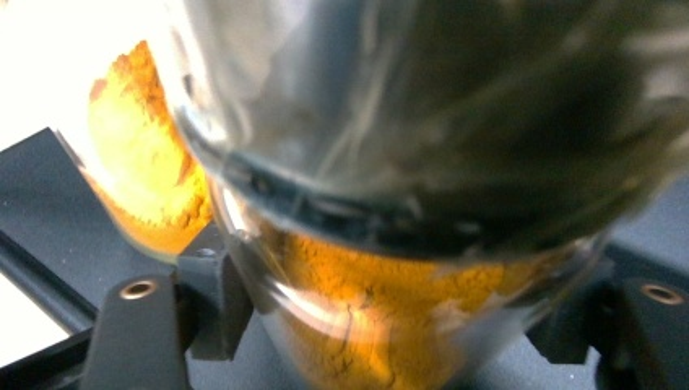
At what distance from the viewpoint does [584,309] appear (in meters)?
0.071

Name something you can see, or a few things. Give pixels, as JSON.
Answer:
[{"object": "jar", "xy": [390, 244]}]

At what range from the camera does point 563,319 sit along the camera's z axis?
0.071 metres
